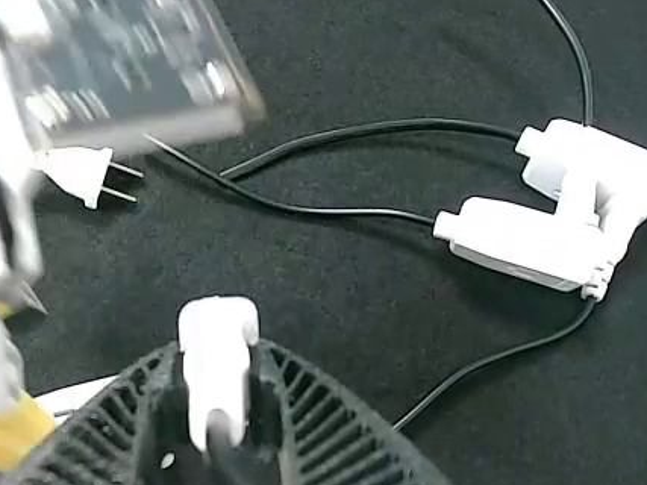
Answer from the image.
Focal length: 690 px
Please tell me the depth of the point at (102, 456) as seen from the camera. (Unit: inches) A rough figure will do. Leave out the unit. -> 4
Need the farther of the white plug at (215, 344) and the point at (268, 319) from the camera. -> point at (268, 319)
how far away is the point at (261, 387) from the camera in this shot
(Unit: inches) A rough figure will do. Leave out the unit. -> 5
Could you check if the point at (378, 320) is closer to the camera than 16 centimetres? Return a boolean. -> false
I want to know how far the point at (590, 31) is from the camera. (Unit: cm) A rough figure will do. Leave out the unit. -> 34
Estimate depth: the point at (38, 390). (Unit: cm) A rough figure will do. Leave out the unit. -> 23
